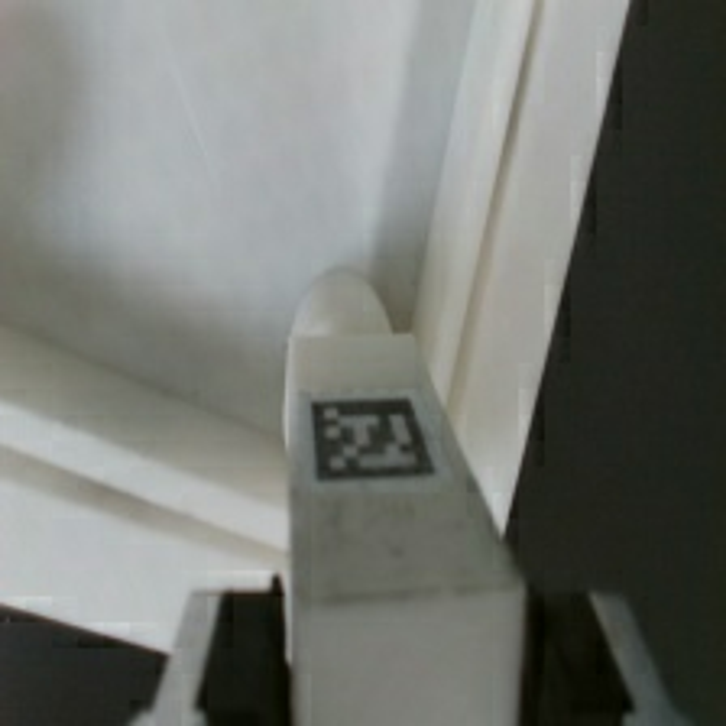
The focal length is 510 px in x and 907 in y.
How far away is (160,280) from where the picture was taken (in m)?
0.148

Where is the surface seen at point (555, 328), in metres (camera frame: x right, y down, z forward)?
(0.063, -0.005, 0.173)

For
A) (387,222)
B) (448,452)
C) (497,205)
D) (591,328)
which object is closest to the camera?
(448,452)

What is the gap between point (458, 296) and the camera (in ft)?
0.442

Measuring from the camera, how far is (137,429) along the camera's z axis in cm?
13.7

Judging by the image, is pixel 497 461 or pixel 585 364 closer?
pixel 497 461

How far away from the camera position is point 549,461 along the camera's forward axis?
18.2 cm

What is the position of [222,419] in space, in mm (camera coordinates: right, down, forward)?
(-45, 11, 157)

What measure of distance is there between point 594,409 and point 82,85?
17.0 cm

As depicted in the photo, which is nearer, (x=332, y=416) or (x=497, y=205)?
(x=332, y=416)

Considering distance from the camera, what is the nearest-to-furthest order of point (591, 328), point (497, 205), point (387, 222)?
point (497, 205) < point (387, 222) < point (591, 328)

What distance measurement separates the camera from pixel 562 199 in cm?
13.5

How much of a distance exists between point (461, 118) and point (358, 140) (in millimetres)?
30

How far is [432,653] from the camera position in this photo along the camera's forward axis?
6.3 centimetres

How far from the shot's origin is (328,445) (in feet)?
0.267

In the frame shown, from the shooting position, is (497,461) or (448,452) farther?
(497,461)

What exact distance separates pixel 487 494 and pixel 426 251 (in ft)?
0.147

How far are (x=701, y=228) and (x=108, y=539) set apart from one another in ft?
0.630

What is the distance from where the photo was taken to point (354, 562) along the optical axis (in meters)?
0.065

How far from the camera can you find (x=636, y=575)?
0.198 meters

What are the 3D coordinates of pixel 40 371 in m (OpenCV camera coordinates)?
(-0.088, 0.002, 0.138)

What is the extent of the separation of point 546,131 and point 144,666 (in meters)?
0.154

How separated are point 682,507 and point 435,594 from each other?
6.86 inches
